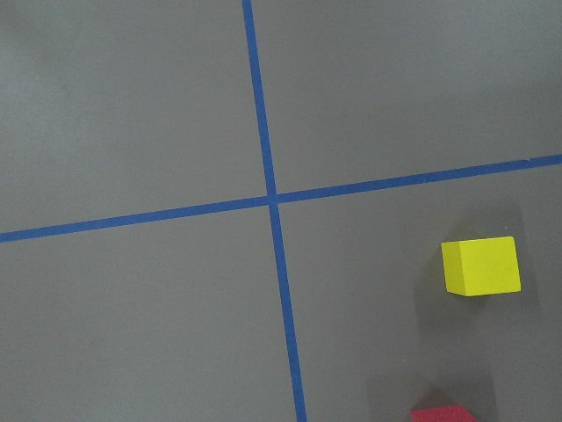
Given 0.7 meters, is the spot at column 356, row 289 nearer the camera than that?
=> yes
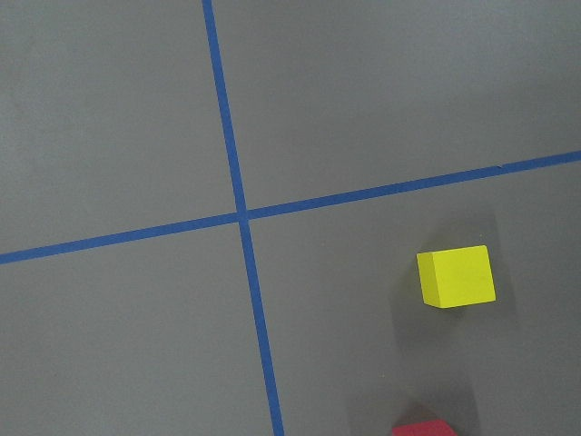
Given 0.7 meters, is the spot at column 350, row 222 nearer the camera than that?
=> yes
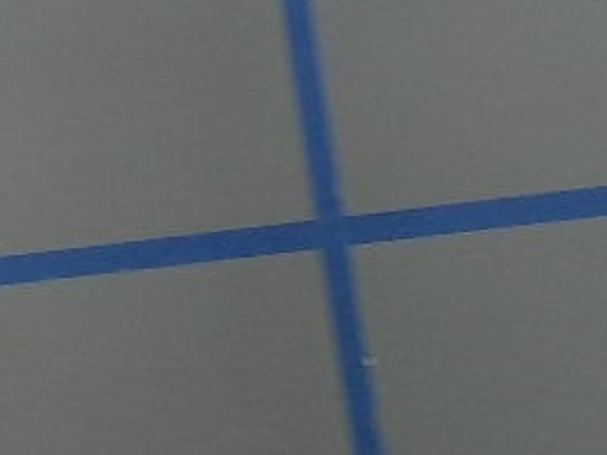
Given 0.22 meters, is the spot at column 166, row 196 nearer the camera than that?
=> no
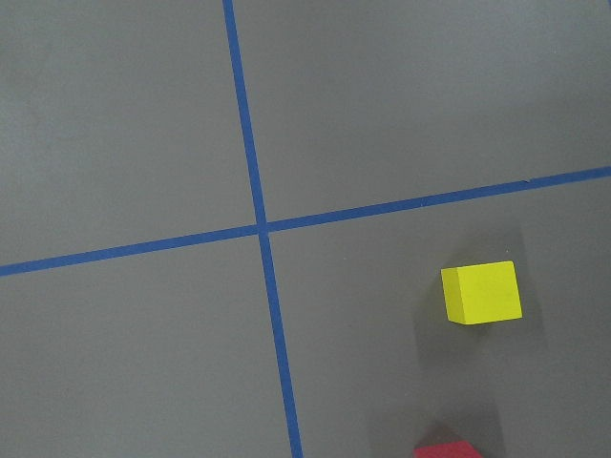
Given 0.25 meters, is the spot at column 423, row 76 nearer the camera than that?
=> no
